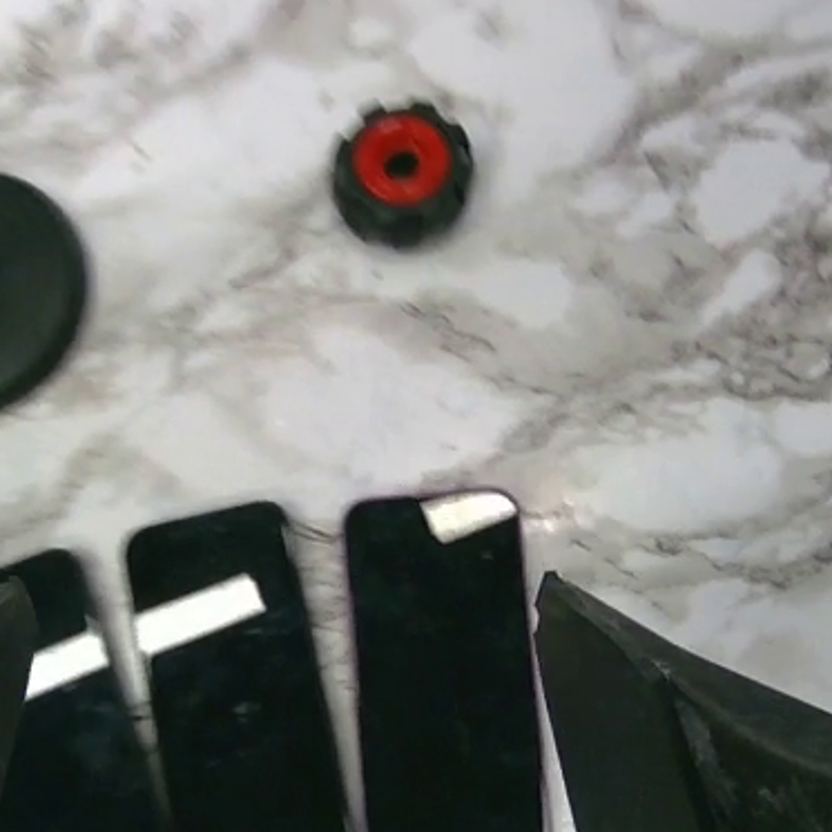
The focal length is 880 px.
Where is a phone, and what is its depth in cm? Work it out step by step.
Pixel: (219, 612)
Endpoints: (155, 713), (319, 682)
Span in the image = √((319 − 155)² + (713 − 682)²) = 167 px
Physical span ≈ 6.8 cm
Depth = focal length × physical span ÷ span in the image = 880 × 6.8 ÷ 167 = 35.8 cm
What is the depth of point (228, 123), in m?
0.390
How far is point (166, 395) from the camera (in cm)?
37.5
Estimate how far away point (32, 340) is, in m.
0.370
